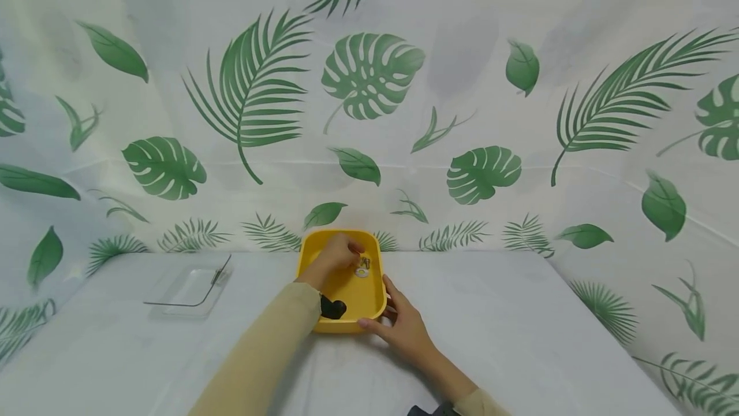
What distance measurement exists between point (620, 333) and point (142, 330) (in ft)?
2.812

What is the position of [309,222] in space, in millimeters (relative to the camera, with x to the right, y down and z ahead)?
(-108, 35, 618)

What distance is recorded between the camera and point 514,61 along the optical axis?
40.9 cm

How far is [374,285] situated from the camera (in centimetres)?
57.4

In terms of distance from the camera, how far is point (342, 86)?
430 mm

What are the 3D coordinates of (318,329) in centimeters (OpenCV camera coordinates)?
(-6.7, 22.4, 46.7)

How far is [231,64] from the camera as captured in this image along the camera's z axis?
403 mm

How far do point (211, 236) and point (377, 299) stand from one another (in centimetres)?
40.0

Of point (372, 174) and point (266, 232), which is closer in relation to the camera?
point (372, 174)

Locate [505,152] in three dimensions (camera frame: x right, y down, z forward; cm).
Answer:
(26.9, -11.3, 51.0)

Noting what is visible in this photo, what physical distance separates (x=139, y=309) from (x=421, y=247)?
58.7 cm

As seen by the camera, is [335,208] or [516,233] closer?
[335,208]

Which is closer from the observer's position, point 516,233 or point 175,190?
point 175,190

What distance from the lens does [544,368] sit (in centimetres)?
44.8

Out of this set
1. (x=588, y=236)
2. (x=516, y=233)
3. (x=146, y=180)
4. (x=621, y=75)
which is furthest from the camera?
(x=516, y=233)

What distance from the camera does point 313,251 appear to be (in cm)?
54.7

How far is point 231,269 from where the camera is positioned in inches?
23.78

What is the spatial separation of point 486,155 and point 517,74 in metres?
0.146

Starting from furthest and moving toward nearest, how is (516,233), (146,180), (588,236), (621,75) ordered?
(516,233)
(588,236)
(146,180)
(621,75)

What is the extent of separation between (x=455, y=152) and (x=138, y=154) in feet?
1.845

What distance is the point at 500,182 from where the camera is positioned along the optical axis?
0.550 metres

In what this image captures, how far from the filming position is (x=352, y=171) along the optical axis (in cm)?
52.4

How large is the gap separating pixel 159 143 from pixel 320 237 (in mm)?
344
